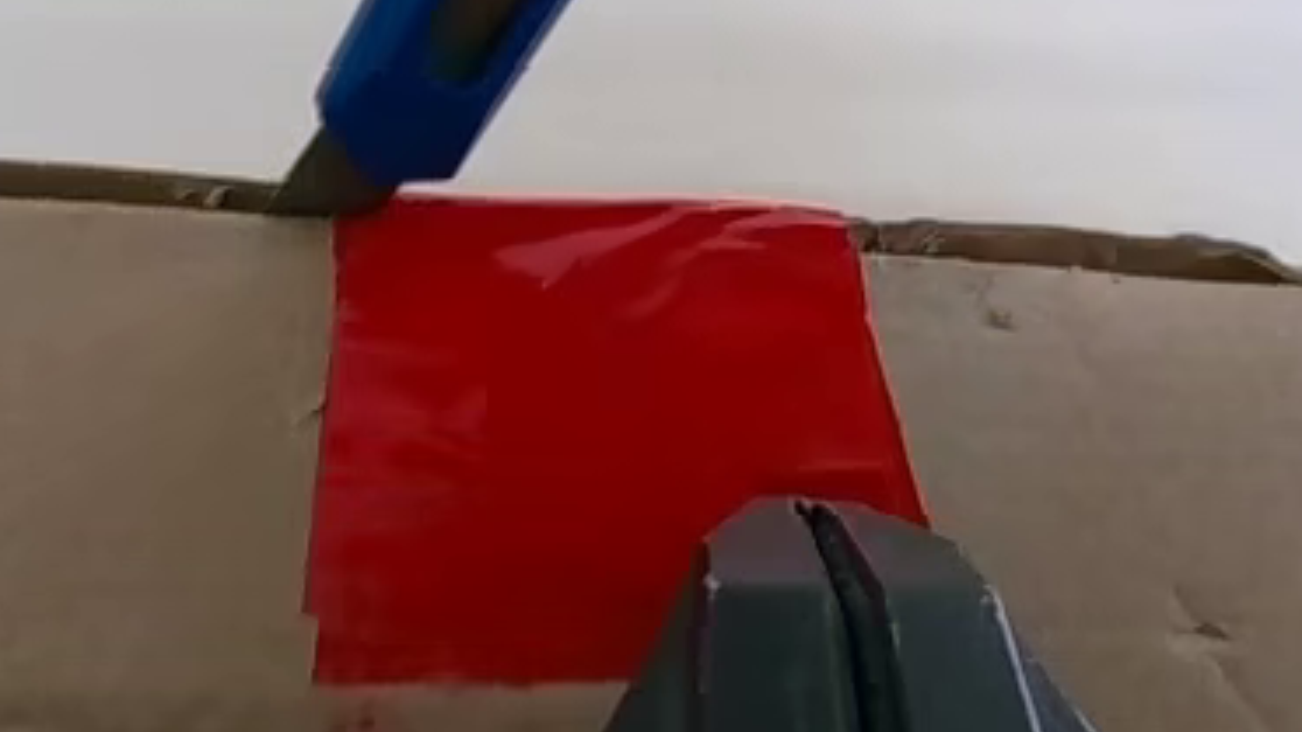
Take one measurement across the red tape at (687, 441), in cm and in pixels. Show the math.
Real size ≈ 4.6 cm
Endpoints: (320, 441), (901, 441)
Apparent size = 901 - 320 = 581 px
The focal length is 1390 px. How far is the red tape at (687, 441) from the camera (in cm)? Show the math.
Depth = focal length * real size / apparent size = 1390 * 4.6 / 581 = 11.0 cm
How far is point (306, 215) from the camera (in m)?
0.121
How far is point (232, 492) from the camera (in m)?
0.101
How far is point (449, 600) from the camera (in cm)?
9.8
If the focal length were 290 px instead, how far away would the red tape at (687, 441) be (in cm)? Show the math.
Depth = focal length * real size / apparent size = 290 * 4.6 / 581 = 2.3 cm
